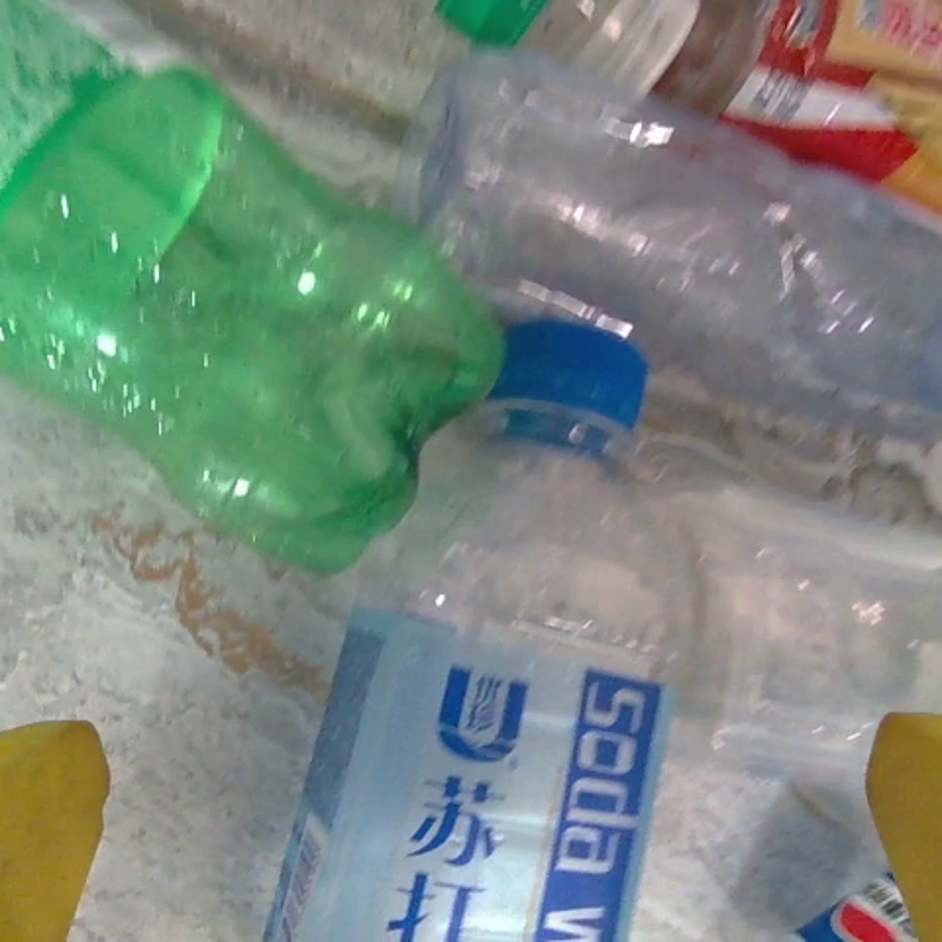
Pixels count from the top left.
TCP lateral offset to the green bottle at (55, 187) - left: 5.7 centimeters
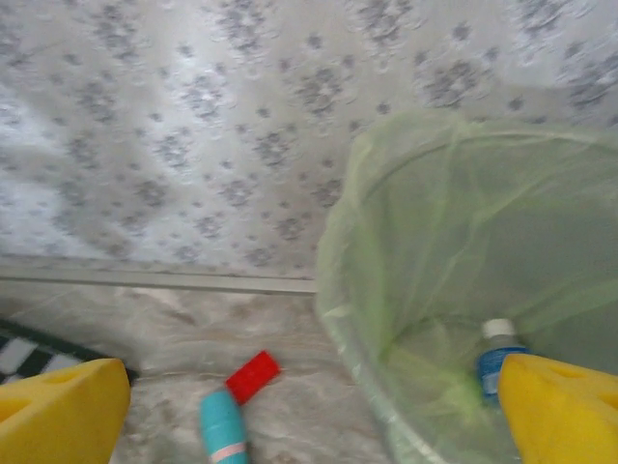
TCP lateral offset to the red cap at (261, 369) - left: 6.0 centimeters
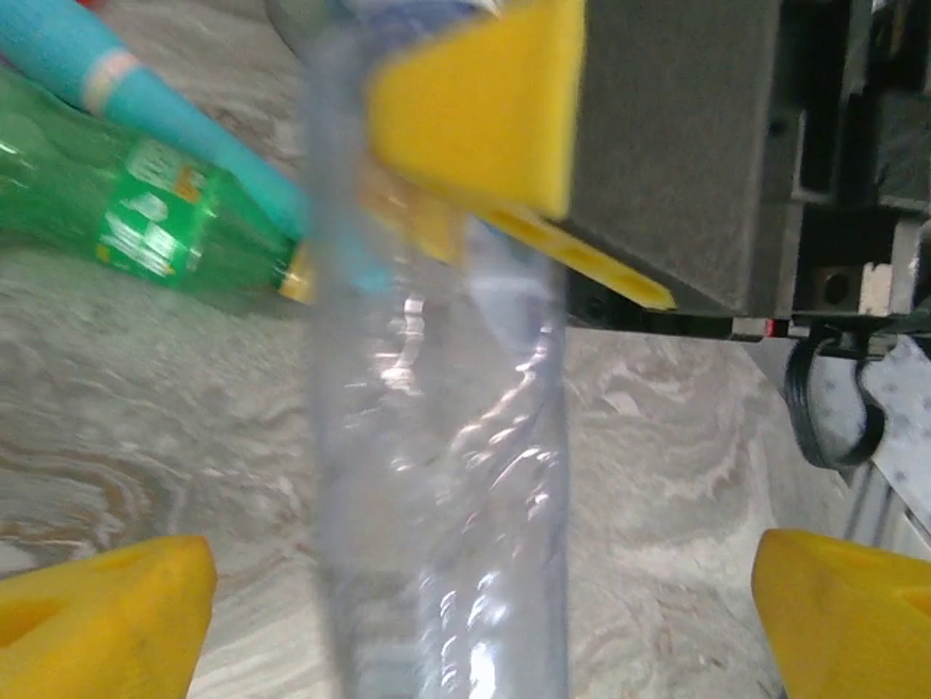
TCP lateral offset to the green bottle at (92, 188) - left: 15.2 centimeters
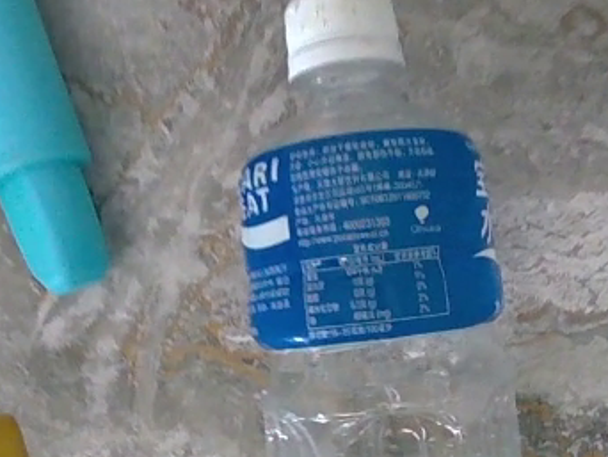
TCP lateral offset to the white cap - left: 0.8 centimeters
